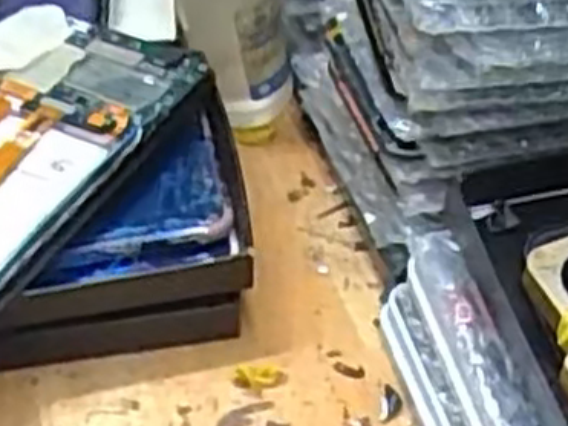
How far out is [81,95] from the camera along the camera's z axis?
33.6 cm

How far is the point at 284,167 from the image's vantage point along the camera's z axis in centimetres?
37.8

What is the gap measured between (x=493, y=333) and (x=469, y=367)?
0.038ft

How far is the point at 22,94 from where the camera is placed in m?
0.338

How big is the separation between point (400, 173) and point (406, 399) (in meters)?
0.064

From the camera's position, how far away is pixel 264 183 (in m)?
0.375

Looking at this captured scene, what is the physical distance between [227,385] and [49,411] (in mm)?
48

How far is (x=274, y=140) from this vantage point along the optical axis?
387mm

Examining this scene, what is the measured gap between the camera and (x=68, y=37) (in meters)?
0.353

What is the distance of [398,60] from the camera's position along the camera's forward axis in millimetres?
286

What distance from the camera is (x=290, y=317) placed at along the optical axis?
0.329 m

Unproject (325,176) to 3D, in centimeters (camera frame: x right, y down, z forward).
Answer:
(1.5, -1.3, 37.4)

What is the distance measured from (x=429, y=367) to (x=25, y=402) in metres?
0.112

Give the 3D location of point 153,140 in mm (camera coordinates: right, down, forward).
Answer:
(-38, -22, 329)

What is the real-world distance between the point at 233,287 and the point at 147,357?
35 millimetres

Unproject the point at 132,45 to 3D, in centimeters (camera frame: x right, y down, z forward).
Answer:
(-4.8, -5.4, 35.5)

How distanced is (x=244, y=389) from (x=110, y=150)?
7.9 cm

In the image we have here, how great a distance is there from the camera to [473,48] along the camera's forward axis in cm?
26.3
